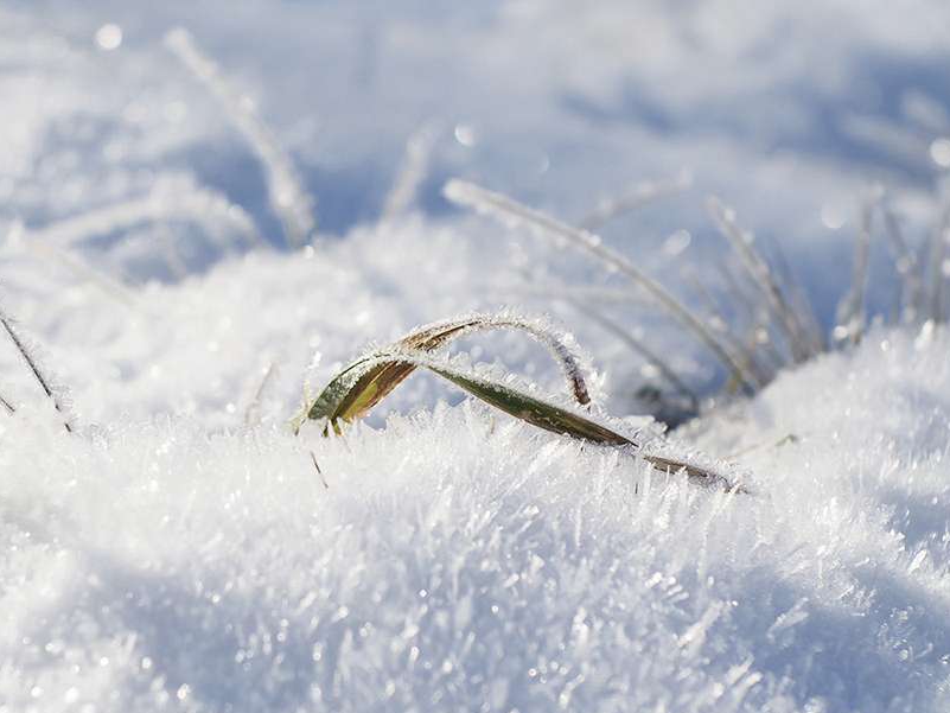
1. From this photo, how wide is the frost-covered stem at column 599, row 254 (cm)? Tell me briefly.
Around 0.4 centimetres, I'd say.
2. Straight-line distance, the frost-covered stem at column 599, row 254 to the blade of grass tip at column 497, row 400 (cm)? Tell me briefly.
Estimated: 10.1 centimetres.
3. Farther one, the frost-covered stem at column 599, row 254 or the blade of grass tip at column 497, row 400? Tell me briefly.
The more distant is the frost-covered stem.
